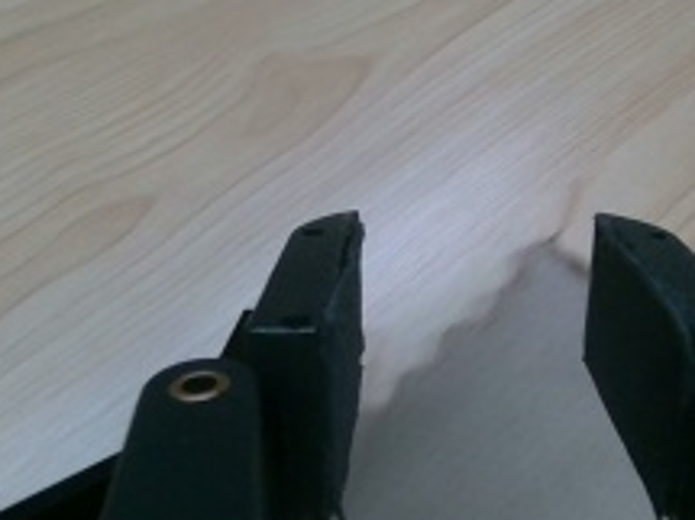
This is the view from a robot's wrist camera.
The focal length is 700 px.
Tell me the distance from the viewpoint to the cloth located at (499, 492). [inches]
about 5.5 inches
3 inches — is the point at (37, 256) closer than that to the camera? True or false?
false
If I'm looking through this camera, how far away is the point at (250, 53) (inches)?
about 7.4 inches
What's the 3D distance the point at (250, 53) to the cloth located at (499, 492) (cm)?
about 12.5 centimeters
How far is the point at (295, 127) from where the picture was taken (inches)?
about 7.0 inches
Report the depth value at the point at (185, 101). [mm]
about 179 millimeters
